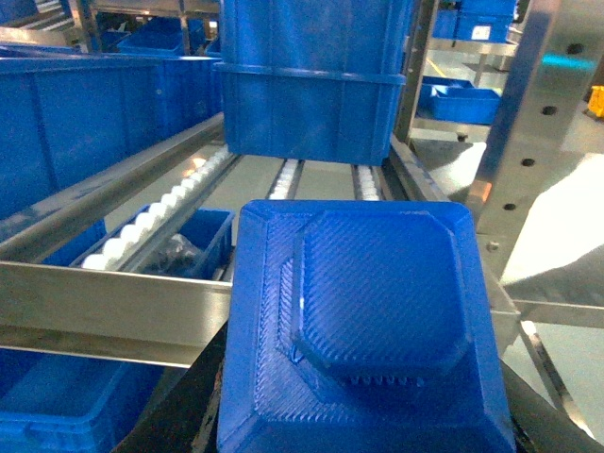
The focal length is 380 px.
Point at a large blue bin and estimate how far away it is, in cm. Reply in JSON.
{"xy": [313, 79], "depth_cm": 68.3}
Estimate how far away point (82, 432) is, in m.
0.620
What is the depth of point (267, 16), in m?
0.648
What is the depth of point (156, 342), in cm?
33.8
